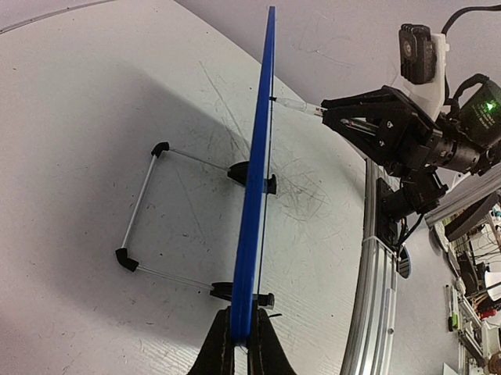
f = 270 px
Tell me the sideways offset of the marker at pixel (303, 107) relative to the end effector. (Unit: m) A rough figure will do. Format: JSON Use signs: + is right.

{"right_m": 0.06}

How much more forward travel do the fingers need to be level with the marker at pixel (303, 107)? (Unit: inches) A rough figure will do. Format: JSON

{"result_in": 7}

